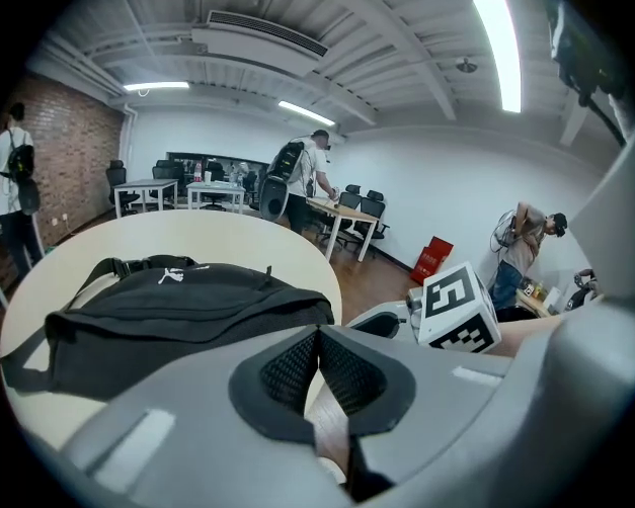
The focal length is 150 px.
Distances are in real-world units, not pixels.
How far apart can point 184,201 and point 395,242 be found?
504.9cm

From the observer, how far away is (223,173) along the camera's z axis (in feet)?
11.037

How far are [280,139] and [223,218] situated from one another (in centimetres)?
412.9

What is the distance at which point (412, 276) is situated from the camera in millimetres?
2301

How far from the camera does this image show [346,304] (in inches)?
56.28

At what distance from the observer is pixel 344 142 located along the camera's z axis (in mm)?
3696

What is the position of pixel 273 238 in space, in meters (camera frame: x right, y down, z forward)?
(-0.165, -0.060, 0.568)

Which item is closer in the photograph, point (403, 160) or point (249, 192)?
point (403, 160)

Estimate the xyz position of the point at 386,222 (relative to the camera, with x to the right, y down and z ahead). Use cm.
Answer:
(141.5, -65.8, 295.6)

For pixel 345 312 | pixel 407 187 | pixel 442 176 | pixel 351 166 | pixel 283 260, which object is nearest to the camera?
pixel 283 260

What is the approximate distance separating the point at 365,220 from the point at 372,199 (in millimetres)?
1193

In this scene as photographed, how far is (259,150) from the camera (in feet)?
11.407

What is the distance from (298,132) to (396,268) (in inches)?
168.70

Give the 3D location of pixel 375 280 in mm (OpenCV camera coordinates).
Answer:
(780, 364, 1980)

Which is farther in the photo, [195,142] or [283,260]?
[195,142]

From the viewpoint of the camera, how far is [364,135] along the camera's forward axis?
312.4 centimetres

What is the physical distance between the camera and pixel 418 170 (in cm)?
227.2

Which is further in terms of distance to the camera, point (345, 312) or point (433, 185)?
point (433, 185)

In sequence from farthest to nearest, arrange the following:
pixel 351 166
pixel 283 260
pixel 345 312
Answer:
pixel 351 166
pixel 345 312
pixel 283 260

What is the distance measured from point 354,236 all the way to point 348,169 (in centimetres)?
179.8

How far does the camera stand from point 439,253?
6.548 feet

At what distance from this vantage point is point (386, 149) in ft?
8.920

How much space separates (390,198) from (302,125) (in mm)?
2829
